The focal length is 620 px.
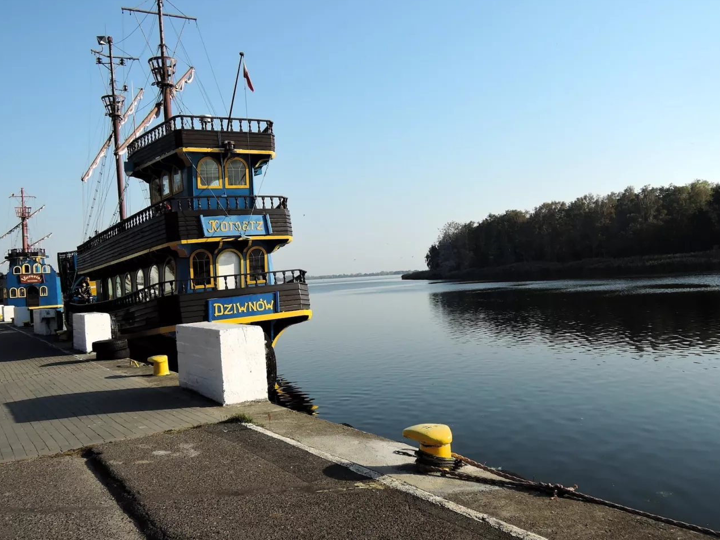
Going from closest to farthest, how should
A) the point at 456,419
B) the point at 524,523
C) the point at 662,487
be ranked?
the point at 524,523
the point at 662,487
the point at 456,419

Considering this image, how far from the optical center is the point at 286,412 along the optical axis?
8931 millimetres

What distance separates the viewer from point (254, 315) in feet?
54.8

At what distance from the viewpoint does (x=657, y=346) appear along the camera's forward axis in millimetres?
20029

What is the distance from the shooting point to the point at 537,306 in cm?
3987

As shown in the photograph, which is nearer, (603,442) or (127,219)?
(603,442)

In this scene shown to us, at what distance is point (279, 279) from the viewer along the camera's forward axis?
17.9 meters

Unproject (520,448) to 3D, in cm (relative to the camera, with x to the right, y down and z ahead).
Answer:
(273, 302, 1031)

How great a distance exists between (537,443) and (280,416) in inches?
184

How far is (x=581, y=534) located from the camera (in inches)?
177

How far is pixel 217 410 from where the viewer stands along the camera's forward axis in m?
9.10

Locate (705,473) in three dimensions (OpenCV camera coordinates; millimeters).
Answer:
(4895, 2892, 8485)

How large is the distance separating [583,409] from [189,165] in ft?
40.5

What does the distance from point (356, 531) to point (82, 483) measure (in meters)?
3.03

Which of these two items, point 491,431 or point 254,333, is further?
point 491,431

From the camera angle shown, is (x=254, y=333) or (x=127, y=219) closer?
(x=254, y=333)

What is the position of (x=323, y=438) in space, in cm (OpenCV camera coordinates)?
(-44, 203, 744)

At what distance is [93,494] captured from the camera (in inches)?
227

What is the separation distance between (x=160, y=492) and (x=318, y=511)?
1.59m

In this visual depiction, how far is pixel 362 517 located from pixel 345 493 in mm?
579

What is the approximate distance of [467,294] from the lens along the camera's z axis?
64332mm

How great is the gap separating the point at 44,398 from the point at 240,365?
3.92 m

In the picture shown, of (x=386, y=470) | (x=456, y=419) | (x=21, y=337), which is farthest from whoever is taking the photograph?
(x=21, y=337)
